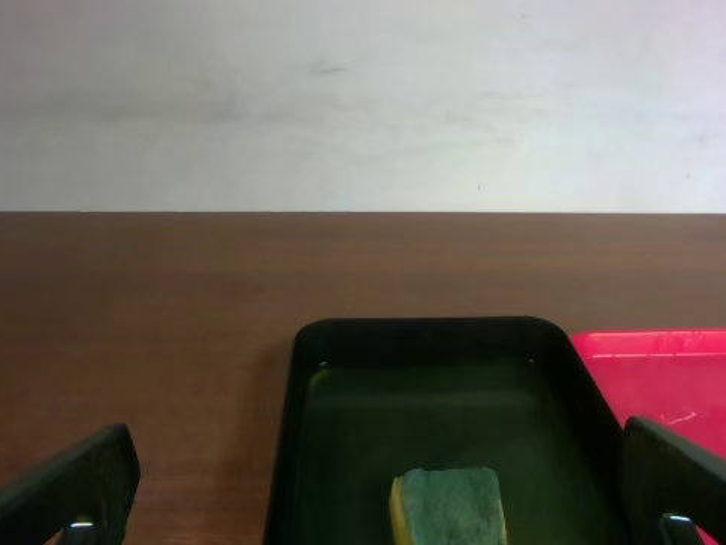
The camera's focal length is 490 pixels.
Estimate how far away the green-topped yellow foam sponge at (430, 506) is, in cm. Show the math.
Actual size ≈ 5.3 cm
Opposite edges: (390, 506), (501, 506)
Apparent size = 501 − 390 = 111 px
Distance from the camera = focal length × actual size / apparent size = 490 × 5.3 / 111 = 23.4 cm
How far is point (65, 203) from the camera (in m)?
0.623
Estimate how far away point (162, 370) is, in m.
0.355
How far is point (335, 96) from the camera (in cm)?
56.2
